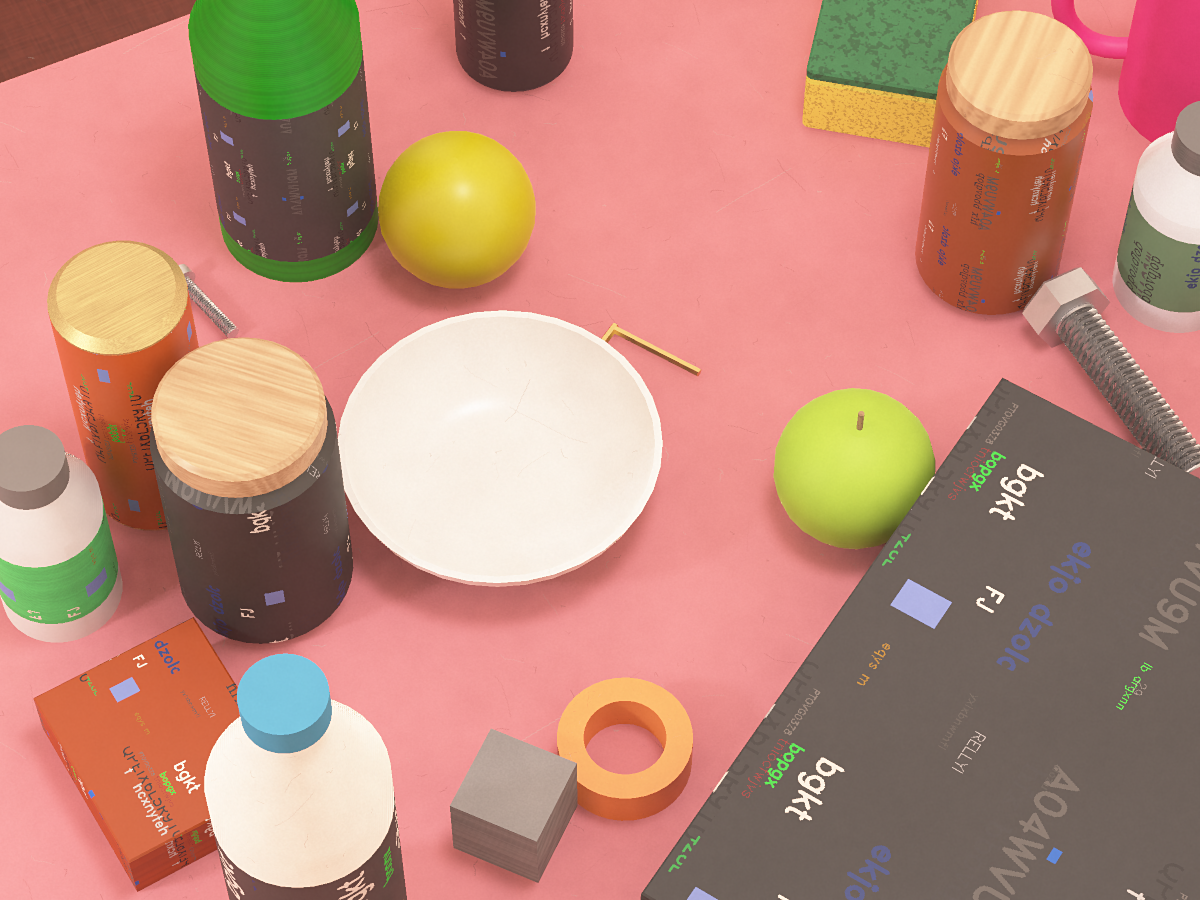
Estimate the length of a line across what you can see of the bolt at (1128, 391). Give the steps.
Real span ≈ 10.3 cm
Opposite edges: (1046, 281), (1190, 473)
Apparent span = √((1190 − 1046)² + (473 − 281)²) = 240 px
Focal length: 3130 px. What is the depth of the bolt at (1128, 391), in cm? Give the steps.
Depth = focal length × real span / apparent span = 3130 × 10.3 / 240 = 134.3 cm
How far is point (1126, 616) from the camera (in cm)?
119.7
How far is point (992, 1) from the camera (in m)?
1.44
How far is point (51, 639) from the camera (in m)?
1.25
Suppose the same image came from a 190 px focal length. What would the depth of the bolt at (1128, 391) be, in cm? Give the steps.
Depth = focal length × real span / apparent span = 190 × 10.3 / 240 = 8.2 cm
